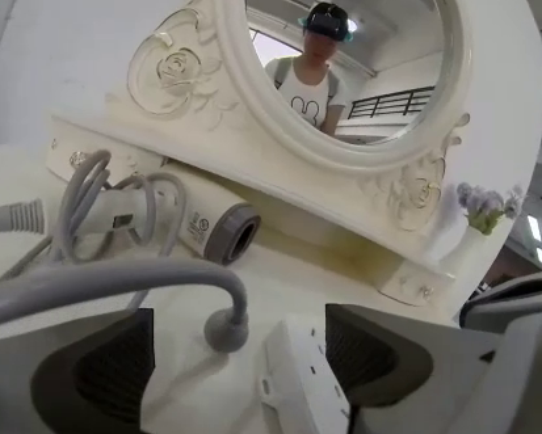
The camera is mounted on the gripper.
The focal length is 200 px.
Prompt: Do you think the spot at (315,325) or the spot at (160,87) is closer to the camera?
Response: the spot at (315,325)

Prompt: Can you see whether the spot at (310,312) or the spot at (285,335) is farther from the camera?
Response: the spot at (310,312)

Prompt: What's the z-distance of the spot at (221,303) from the camera?
Response: ~6 inches

Prompt: Check: the spot at (322,367) nearer than 10 inches to camera? Yes or no?
Response: yes

Prompt: Can you tell if the spot at (198,236) is more than 9.9 inches away from the camera? Yes or no?
Response: no

Prompt: Please determine how far apart the spot at (315,325) and the spot at (221,303) are.
Response: ~3 inches

Prompt: What's the length of the vector from the spot at (160,87) to the spot at (322,367)?
Response: ~15 inches

